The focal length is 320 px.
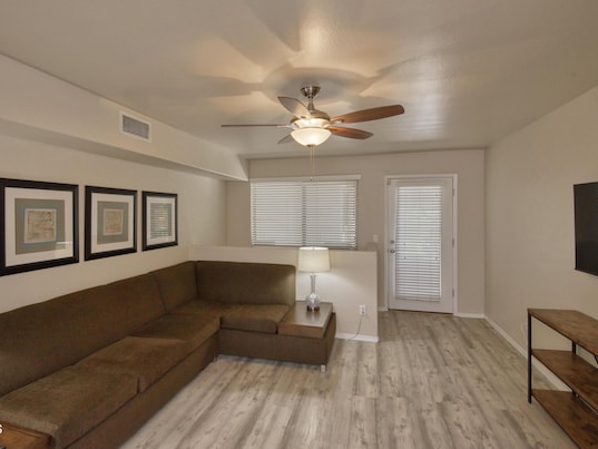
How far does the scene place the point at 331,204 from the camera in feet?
17.2

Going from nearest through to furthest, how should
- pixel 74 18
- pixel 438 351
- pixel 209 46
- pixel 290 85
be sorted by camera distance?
1. pixel 74 18
2. pixel 209 46
3. pixel 290 85
4. pixel 438 351

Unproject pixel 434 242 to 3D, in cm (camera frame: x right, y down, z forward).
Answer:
(200, 26, 489)

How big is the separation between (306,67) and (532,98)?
1.92 m

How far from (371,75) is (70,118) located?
2100mm

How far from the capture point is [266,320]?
3.24m

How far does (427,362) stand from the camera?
11.1 feet

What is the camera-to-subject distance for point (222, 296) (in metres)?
3.88

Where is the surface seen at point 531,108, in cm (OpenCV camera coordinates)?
(202, -101, 293)

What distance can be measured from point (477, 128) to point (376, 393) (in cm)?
292

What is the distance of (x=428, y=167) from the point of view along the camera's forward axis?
4872 millimetres

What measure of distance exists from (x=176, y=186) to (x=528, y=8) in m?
3.72

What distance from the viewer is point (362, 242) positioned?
16.8 feet

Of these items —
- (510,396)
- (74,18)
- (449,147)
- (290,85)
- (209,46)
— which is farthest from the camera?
(449,147)

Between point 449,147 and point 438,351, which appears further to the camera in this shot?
point 449,147

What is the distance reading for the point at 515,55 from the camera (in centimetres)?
193

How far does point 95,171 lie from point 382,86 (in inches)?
101

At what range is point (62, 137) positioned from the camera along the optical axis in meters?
2.25

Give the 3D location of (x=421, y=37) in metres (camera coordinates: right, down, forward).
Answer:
(0.63, -0.97, 1.71)

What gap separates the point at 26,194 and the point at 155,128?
1.25 m

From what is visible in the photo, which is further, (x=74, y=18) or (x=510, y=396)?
(x=510, y=396)

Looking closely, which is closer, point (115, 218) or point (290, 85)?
point (290, 85)

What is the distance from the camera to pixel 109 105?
8.34ft
